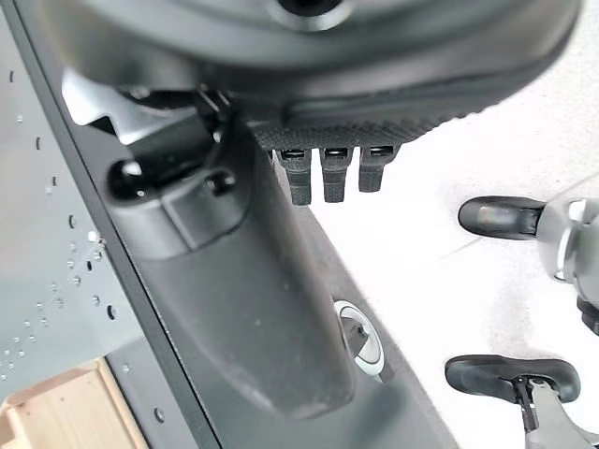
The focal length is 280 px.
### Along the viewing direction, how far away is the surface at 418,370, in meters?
0.520

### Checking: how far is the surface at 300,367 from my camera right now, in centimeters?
8.3

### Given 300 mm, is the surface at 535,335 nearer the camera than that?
no

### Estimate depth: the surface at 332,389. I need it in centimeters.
9.4

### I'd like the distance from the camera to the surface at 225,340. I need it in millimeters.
70

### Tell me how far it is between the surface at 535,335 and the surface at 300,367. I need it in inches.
21.3

